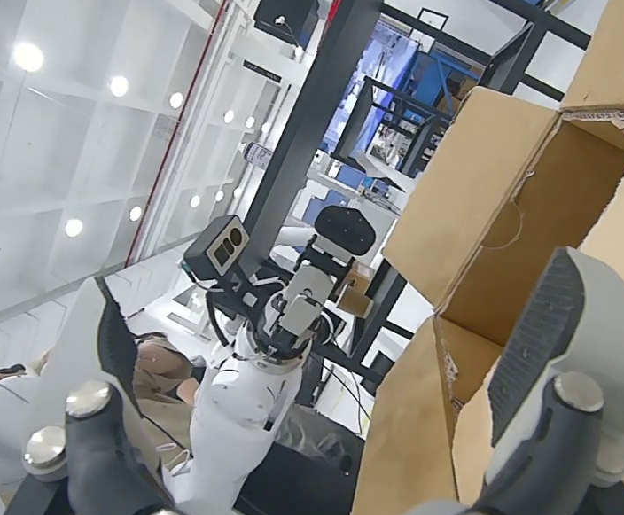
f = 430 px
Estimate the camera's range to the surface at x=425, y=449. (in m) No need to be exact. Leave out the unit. 0.30
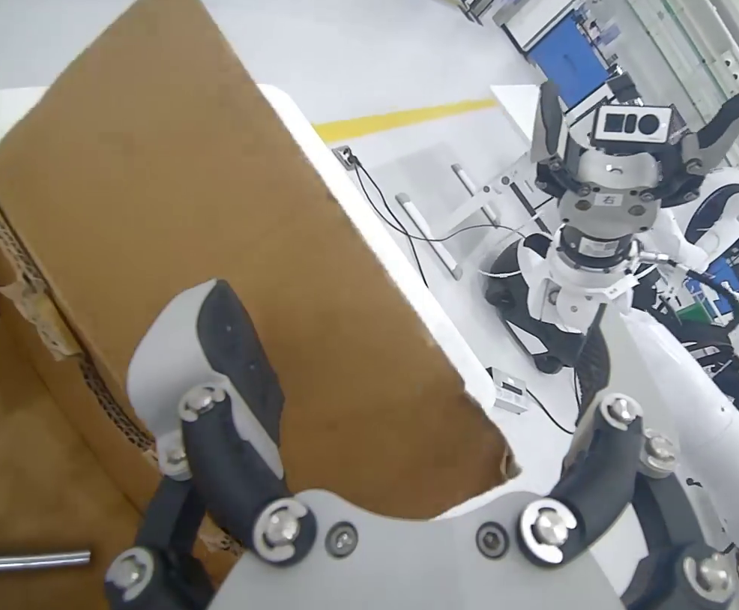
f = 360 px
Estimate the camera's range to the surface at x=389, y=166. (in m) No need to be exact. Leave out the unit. 1.85
